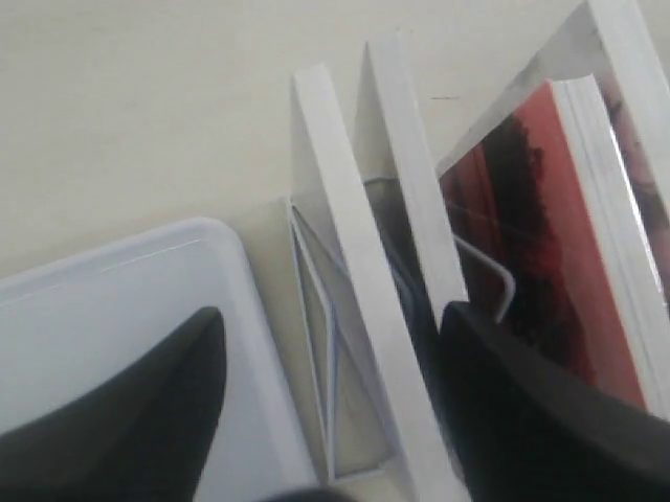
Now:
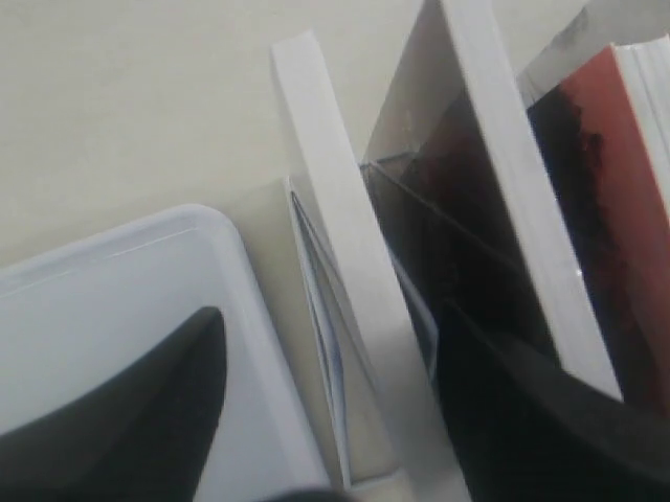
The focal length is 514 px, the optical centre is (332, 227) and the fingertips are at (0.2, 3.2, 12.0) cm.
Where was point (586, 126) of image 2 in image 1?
[532, 143]
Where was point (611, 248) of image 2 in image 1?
[551, 238]
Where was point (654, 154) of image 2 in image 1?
[579, 163]
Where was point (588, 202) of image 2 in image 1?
[534, 203]
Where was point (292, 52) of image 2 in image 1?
[309, 79]
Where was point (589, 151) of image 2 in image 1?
[535, 162]
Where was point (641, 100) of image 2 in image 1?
[570, 122]
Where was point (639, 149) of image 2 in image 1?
[568, 159]
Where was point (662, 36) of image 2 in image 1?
[588, 74]
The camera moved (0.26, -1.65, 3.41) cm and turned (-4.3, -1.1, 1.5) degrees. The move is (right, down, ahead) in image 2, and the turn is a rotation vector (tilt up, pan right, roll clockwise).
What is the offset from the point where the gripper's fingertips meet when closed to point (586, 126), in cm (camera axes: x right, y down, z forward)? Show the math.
In image 1: (532, 143)
Lens distortion: small
With the camera's turn undone = (532, 143) rotated by (4.3, 1.1, -1.5) degrees = (544, 97)
Shift in x = 544 - 586 = -42 px
Pixels from centre = 544 - 332 = 212 px
Depth = (focal length * move right - pixels from centre * move ahead) / shift = (514 * 0.26 - 212 * 3.41) / (-42) = (133.64 - 722.92) / (-42) = -589.28 / (-42) = 14.0 cm
Right of the camera = (x - centre x) * depth / focal length = (586 - 332) * 14.0 / 514 = 6.9 cm
Down from the camera = (y - centre y) * depth / focal length = (126 - 227) * 14.0 / 514 = -2.8 cm
Offset = (right, down, depth) - fingertips = (6.9, -2.8, 14.0) - (0.2, 3.2, 12.0) = (6.7, -6.0, 2.0) cm
Between the fingers? no
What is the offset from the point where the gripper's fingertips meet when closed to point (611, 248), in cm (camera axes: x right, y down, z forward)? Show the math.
In image 1: (551, 238)
Lens distortion: small
With the camera's turn undone = (551, 238) rotated by (4.3, 1.1, -1.5) degrees = (563, 193)
Shift in y = 193 - 248 = -55 px
Pixels from centre = 193 - 227 = -34 px
Depth = (focal length * move down - pixels from centre * move ahead) / shift = (514 * (-1.65) - (-34) * 3.41) / (-55) = (-848.1 - (-115.94)) / (-55) = -732.16 / (-55) = 13.3 cm
Right of the camera = (x - centre x) * depth / focal length = (611 - 332) * 13.3 / 514 = 7.2 cm
Down from the camera = (y - centre y) * depth / focal length = (248 - 227) * 13.3 / 514 = 0.5 cm
Offset = (right, down, depth) - fingertips = (7.2, 0.5, 13.3) - (0.2, 3.2, 12.0) = (7.0, -2.7, 1.3) cm
Between the fingers? no
